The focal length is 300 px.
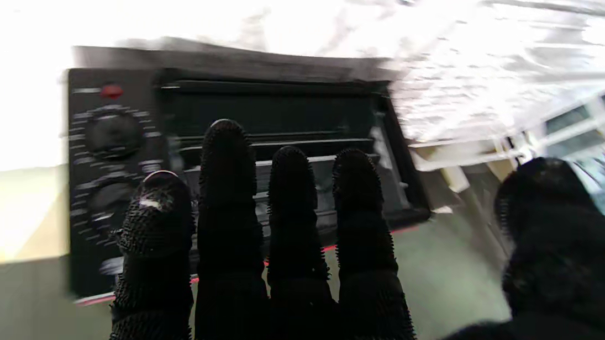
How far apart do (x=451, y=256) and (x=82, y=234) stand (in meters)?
0.980

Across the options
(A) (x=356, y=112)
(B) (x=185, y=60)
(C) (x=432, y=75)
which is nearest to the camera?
(B) (x=185, y=60)

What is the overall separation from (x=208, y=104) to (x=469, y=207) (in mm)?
1096

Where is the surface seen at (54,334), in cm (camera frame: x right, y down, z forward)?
(-37.5, 25.0, 44.9)

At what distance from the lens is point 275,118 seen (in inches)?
12.74

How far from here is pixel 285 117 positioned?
32.9cm

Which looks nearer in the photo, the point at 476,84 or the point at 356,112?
the point at 356,112

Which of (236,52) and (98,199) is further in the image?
(236,52)

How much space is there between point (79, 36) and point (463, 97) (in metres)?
0.547

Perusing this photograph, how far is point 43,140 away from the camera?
35.5 cm

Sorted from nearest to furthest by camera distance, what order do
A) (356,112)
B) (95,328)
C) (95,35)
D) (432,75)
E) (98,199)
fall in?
(98,199) < (95,35) < (356,112) < (432,75) < (95,328)

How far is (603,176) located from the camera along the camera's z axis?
2.473 metres

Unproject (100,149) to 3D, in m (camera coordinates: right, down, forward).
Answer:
(-0.150, -0.015, 0.220)

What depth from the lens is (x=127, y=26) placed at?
0.758 ft

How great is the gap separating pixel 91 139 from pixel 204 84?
10.0 cm

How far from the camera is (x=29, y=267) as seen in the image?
0.469 meters

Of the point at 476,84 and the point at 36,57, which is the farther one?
the point at 476,84

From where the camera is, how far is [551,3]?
328mm

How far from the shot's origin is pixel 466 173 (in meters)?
1.207

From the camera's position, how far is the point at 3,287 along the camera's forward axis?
0.442 metres

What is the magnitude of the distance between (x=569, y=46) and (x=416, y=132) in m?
0.288

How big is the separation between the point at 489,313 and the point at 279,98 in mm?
990

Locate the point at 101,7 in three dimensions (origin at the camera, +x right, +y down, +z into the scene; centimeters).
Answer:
(-14.3, -11.7, 21.1)
